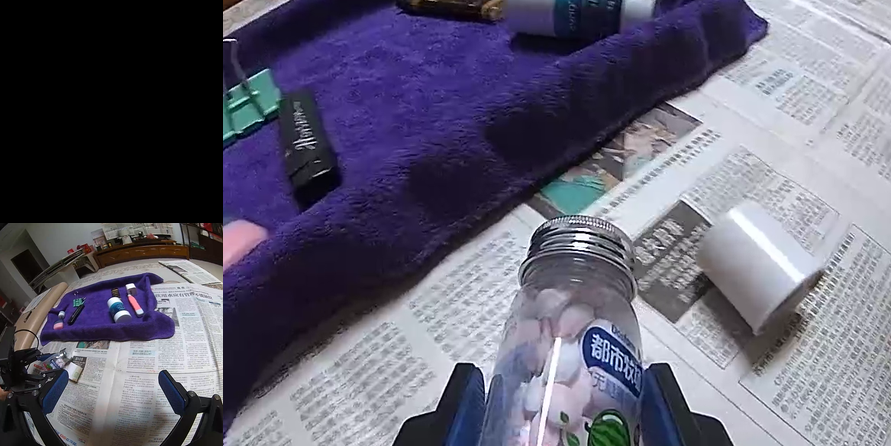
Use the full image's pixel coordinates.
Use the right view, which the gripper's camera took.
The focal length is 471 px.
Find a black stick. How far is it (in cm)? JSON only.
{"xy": [307, 142], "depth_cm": 17.2}
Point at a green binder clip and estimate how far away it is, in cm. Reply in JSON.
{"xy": [240, 107], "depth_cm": 19.4}
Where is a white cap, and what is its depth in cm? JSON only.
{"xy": [755, 265], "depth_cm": 12.3}
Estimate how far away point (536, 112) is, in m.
0.154
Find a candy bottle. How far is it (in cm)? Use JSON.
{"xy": [569, 390], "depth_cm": 9.2}
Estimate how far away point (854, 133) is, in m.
0.199
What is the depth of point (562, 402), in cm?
9.1
